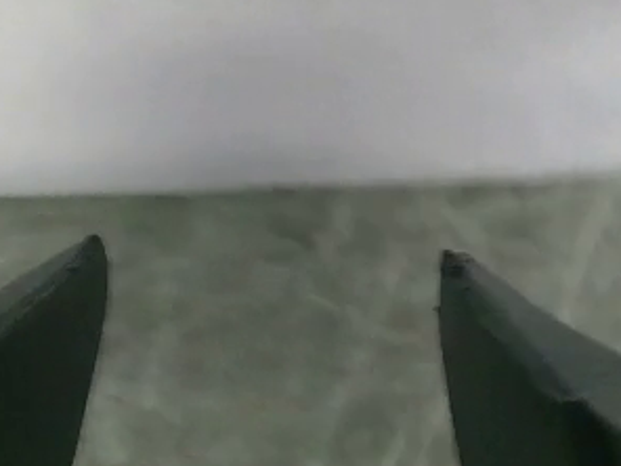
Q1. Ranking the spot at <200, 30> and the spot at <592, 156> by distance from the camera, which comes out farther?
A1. spot at <592, 156>

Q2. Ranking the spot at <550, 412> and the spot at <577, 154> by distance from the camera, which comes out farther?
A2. spot at <577, 154>

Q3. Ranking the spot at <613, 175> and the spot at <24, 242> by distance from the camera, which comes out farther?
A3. spot at <613, 175>

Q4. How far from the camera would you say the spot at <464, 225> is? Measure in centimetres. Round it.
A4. 31

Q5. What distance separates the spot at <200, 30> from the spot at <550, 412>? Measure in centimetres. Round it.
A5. 19

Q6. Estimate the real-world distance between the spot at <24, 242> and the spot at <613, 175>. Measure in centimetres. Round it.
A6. 22

